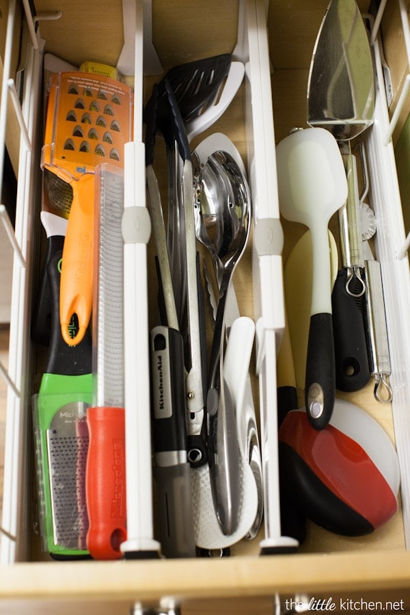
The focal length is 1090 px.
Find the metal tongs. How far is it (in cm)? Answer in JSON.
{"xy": [188, 249], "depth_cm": 89.0}
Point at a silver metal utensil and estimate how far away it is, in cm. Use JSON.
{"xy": [226, 252], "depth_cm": 91.7}
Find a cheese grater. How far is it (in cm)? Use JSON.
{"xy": [108, 377], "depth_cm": 82.8}
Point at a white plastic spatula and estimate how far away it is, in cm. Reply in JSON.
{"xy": [315, 210], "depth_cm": 92.2}
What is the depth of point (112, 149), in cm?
91.9
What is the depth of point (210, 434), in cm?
85.5
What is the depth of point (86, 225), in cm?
87.4
